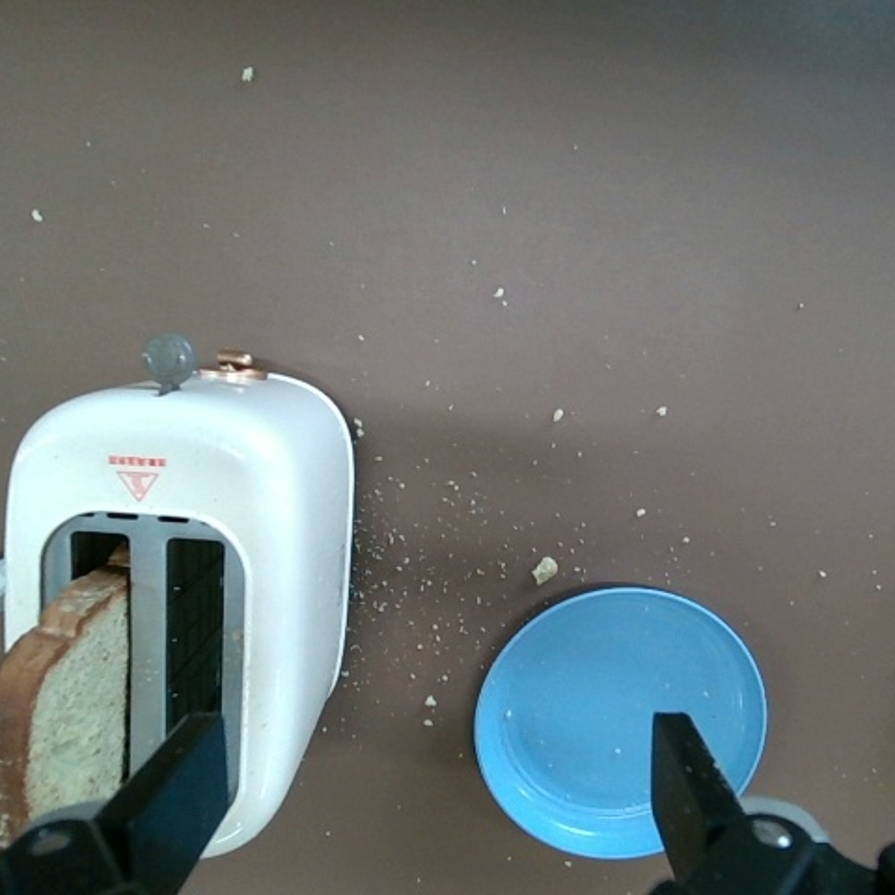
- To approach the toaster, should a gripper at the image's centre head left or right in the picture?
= left
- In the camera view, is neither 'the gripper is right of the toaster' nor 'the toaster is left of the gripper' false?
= yes
